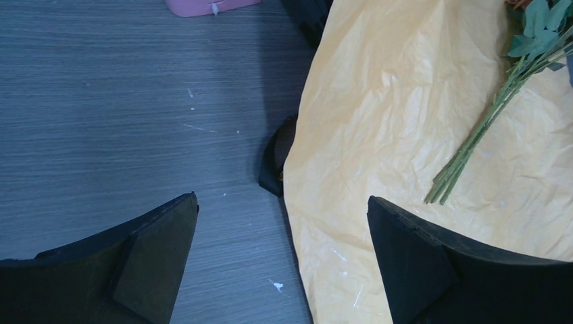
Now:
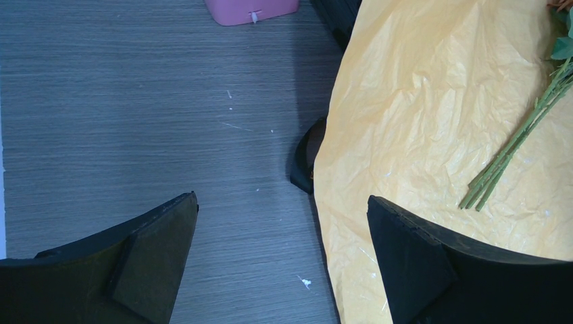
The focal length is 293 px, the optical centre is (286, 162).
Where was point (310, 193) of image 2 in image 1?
[280, 195]
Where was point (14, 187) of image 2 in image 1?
out of view
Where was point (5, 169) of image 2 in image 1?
out of view
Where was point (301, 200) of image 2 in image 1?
[270, 203]
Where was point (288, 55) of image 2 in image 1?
[253, 49]
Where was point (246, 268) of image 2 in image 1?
[216, 276]
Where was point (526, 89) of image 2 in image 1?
[486, 85]
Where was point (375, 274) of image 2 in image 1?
[346, 273]
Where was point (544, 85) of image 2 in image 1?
[501, 81]
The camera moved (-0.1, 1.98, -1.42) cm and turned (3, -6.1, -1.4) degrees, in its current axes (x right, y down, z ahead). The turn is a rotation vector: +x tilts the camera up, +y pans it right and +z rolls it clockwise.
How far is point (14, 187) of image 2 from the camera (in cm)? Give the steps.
Match in image 1: out of view, so can't triangulate
Depth ~ 30.8 cm
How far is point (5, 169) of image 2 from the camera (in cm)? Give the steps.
Match in image 1: out of view, so can't triangulate
Depth ~ 30.8 cm
